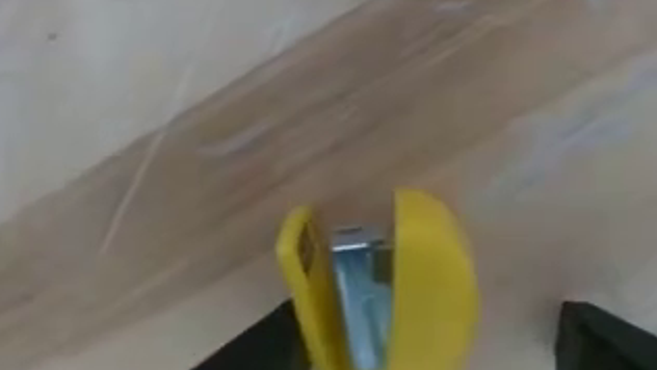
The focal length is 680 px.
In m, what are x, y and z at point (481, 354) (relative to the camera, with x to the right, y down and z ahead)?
(0.026, 0.029, 0.111)

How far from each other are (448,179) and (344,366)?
0.03 m

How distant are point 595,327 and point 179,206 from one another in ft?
0.22

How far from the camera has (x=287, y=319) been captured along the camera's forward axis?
97 mm

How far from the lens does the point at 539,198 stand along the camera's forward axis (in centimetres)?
10.2

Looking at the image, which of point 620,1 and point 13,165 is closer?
point 620,1

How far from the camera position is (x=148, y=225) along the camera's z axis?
0.11 metres

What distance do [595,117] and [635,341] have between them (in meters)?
0.03

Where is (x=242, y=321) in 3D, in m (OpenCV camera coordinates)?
(-0.015, 0.023, 0.116)

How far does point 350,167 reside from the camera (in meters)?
0.10

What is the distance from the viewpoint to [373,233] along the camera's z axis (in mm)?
99

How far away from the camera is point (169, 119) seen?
0.11m

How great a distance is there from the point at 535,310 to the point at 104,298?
73 millimetres

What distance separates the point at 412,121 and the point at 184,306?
0.166 ft

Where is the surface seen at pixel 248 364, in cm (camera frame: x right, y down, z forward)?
(-0.9, 2.2, 8.1)

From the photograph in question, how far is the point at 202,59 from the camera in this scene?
10.2cm

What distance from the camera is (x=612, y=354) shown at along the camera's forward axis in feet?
0.27

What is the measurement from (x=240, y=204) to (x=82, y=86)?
0.098 feet

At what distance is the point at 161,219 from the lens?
111 mm
